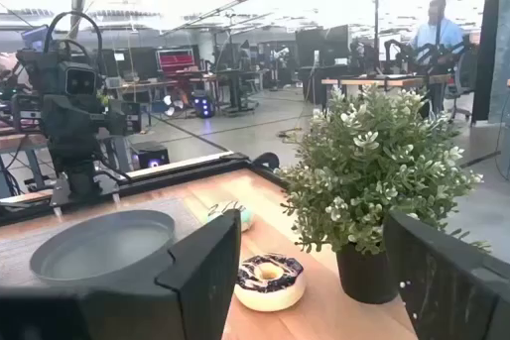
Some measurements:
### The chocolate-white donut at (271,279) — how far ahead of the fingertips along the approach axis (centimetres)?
19.9 cm.

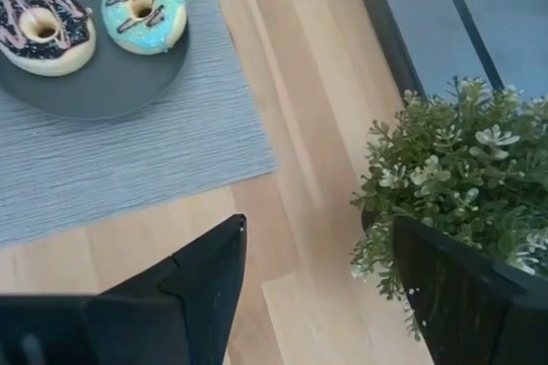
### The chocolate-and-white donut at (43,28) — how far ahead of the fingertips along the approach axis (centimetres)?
24.3 cm.

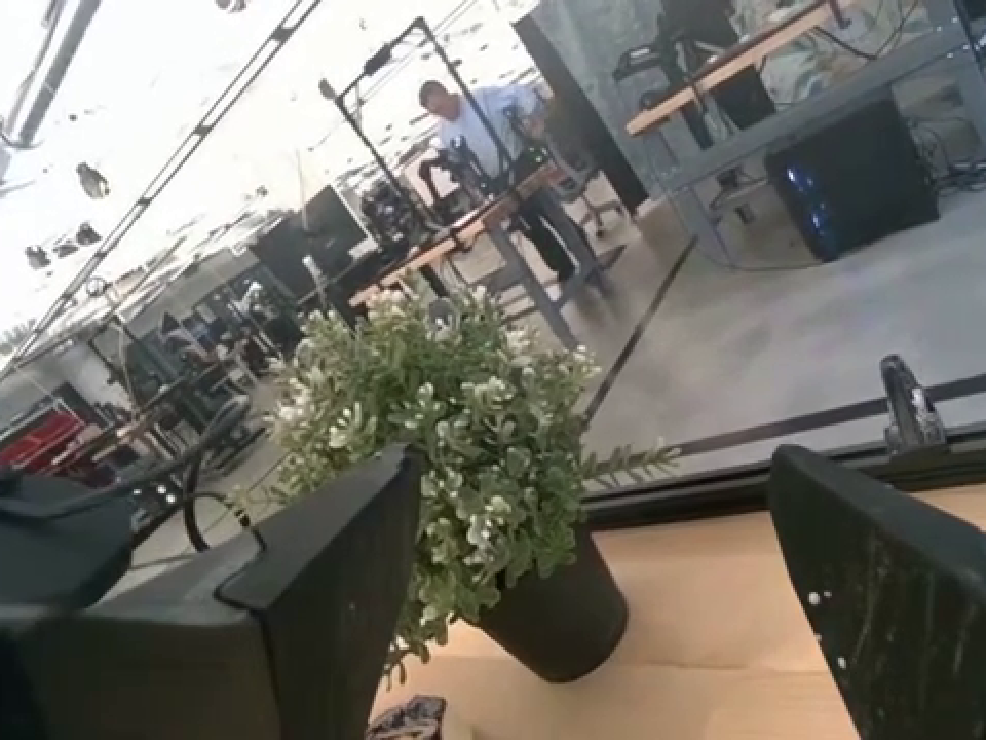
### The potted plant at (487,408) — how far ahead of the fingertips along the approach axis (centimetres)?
16.5 cm.

